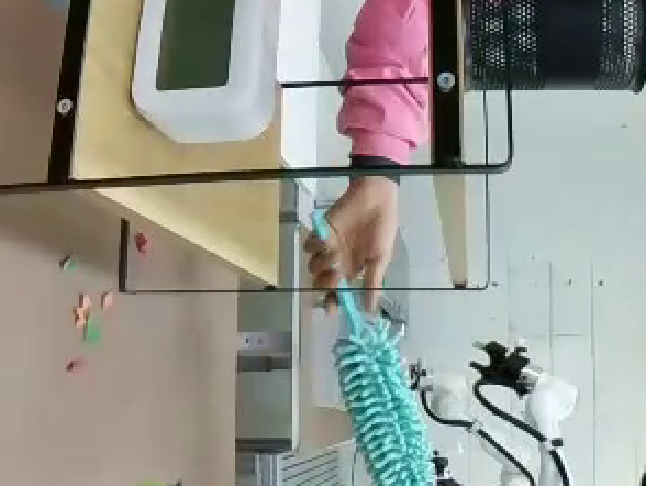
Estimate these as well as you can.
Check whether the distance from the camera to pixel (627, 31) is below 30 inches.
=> yes
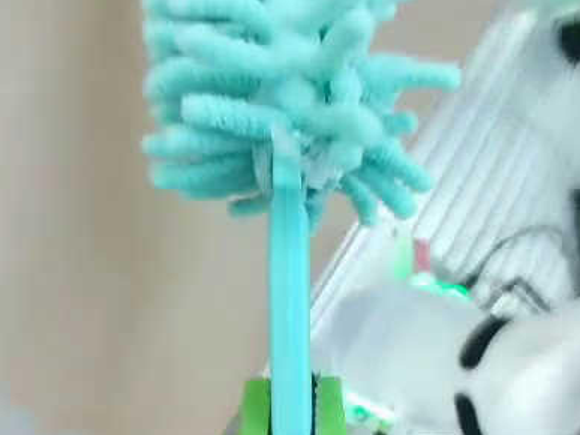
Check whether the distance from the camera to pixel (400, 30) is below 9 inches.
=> no
